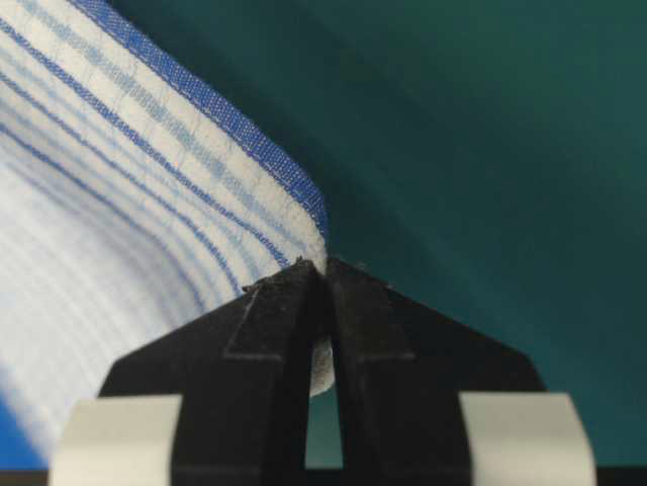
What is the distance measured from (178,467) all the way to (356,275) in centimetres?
6.8

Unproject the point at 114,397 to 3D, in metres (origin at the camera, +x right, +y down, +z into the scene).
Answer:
(-0.025, 0.017, 0.079)

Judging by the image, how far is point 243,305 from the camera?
11.1 cm

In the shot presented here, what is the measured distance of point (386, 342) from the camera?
9.4cm

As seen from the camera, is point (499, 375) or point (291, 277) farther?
point (291, 277)

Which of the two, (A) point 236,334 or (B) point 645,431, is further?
(B) point 645,431

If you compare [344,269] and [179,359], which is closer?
[179,359]

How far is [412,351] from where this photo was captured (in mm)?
91

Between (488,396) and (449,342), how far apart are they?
0.02 meters

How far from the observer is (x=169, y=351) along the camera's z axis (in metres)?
0.09

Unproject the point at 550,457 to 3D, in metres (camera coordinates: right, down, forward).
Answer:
(0.026, 0.023, 0.074)

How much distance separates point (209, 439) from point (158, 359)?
0.047 feet

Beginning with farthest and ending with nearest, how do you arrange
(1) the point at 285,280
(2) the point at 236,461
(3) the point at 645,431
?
1. (3) the point at 645,431
2. (1) the point at 285,280
3. (2) the point at 236,461

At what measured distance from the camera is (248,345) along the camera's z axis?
92mm

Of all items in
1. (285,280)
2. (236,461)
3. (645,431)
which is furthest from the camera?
(645,431)

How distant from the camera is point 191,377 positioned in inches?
3.19

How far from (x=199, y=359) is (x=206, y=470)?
1.7 cm

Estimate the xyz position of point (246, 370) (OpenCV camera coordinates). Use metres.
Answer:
(-0.009, 0.015, 0.083)

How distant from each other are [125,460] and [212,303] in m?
0.15

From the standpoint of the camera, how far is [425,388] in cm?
8.1

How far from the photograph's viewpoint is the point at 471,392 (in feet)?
0.26

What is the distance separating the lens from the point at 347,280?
129mm
